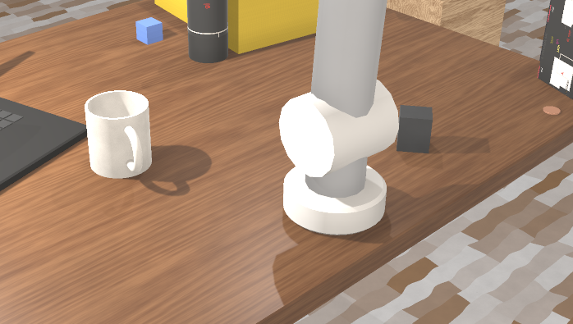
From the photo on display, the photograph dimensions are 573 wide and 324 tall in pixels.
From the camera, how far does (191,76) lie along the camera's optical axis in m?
1.300

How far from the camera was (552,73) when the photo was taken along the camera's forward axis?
4.235ft

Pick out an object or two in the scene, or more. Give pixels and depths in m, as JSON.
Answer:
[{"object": "block", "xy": [414, 129], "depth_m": 1.111}, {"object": "cube", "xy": [149, 30], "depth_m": 1.387}, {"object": "mug", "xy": [118, 137], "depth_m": 1.029}]

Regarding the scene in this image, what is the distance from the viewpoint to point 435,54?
1389mm

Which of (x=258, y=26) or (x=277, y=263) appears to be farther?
(x=258, y=26)

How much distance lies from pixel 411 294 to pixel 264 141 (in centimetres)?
113.7

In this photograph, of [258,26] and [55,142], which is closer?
[55,142]

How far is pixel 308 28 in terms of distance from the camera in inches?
56.58

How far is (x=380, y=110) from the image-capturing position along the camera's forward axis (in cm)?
94.1

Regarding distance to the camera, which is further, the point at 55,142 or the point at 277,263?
the point at 55,142

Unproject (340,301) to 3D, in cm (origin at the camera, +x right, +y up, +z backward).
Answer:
(12.7, -33.0, -214.4)

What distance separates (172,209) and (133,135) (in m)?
0.094

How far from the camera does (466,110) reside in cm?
123.0

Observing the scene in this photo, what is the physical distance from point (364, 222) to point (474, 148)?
243 millimetres

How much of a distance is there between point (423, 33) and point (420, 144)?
0.391 m

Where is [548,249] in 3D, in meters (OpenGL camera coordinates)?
(0.676, -0.226, -2.347)

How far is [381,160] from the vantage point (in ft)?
3.638

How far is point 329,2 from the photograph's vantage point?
2.823 ft
